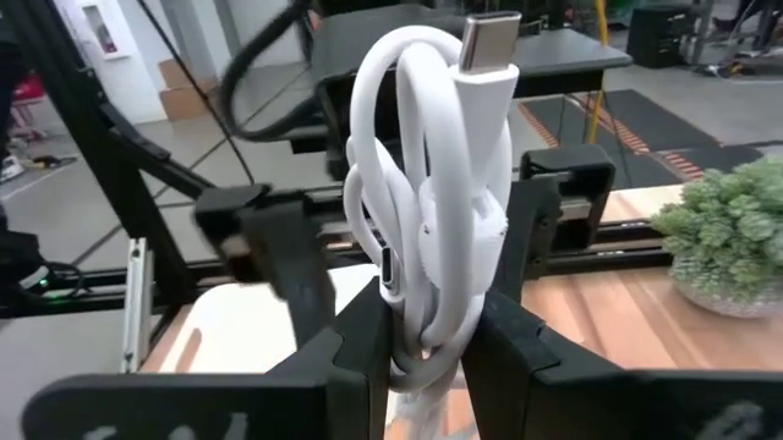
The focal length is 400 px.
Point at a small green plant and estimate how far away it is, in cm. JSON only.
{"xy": [722, 227], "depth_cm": 33.7}
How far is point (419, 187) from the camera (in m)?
0.083
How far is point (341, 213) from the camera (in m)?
0.177
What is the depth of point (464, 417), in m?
0.337
